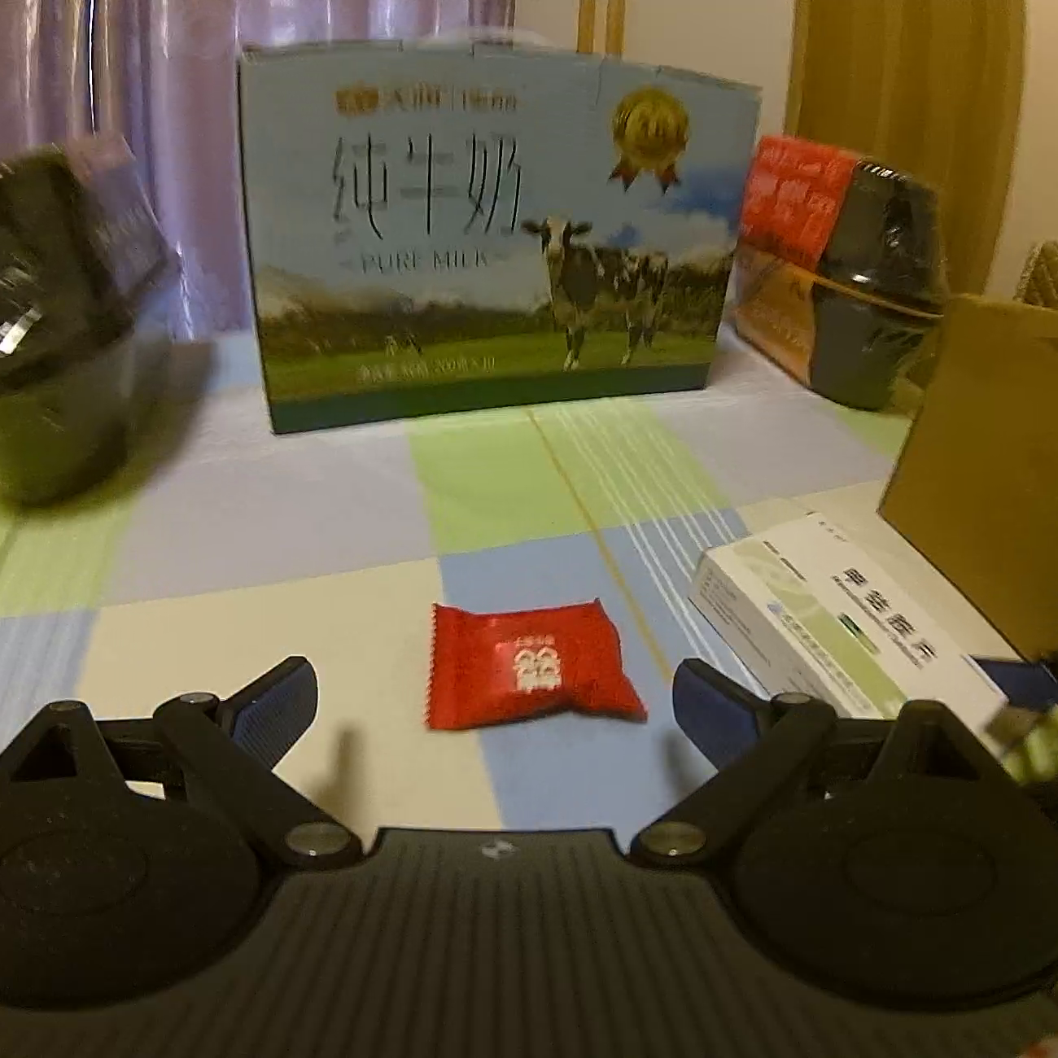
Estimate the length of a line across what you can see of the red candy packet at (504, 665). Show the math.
Physical span ~ 6.2 cm
Opposite edges: (431, 667), (621, 662)
Span in the image = sqrt((621 - 431)**2 + (667 - 662)**2) = 190 px
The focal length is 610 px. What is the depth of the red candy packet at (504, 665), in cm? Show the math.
Depth = focal length * physical span / span in the image = 610 * 6.2 / 190 = 19.9 cm
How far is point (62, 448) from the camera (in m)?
0.235
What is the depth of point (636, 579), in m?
0.240
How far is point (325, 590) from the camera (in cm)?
22.8
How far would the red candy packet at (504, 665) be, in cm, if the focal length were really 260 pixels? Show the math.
Depth = focal length * physical span / span in the image = 260 * 6.2 / 190 = 8.5 cm
